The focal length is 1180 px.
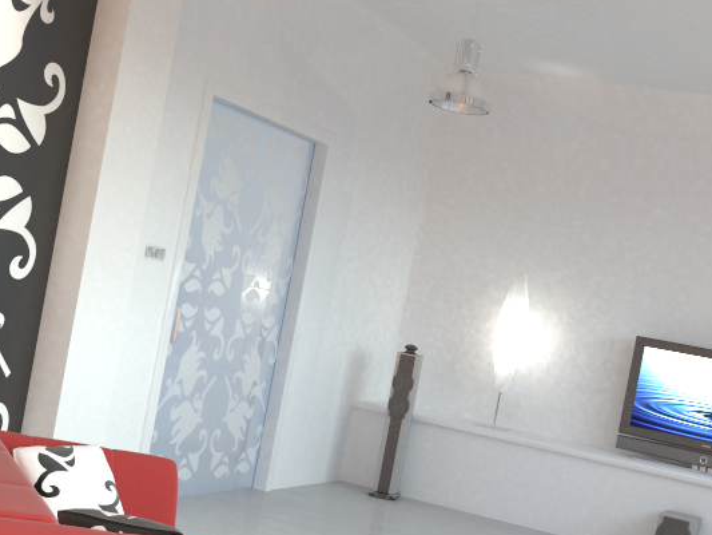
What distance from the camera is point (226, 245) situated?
769 centimetres

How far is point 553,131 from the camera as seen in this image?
958cm

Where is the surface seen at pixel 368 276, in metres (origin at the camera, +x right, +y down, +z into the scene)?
(0.10, 0.07, 9.32)

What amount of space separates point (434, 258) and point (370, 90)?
5.55 feet

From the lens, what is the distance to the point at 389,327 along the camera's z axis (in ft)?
32.2

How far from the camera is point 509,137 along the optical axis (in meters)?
9.74

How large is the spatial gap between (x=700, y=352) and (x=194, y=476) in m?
3.78

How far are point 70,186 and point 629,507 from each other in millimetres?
4583

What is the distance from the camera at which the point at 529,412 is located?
941cm

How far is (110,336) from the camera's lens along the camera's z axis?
20.8 ft

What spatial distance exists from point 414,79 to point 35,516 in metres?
6.77

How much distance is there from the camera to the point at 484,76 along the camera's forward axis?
32.5 feet

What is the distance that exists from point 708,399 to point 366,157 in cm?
313

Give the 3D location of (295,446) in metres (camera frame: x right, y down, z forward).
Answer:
(-0.44, 1.31, 8.70)

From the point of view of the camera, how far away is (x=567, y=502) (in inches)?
338

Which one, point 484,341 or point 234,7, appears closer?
point 234,7

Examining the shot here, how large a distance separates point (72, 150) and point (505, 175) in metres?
4.41

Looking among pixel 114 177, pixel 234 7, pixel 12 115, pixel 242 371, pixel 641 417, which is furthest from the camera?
pixel 641 417

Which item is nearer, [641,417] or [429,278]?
[641,417]

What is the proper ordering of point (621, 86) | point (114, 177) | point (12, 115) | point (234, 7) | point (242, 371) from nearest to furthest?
point (12, 115)
point (114, 177)
point (234, 7)
point (242, 371)
point (621, 86)

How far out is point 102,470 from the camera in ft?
15.1

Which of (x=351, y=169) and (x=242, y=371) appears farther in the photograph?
(x=351, y=169)

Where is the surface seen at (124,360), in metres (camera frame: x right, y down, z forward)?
(-1.29, 0.53, 6.81)
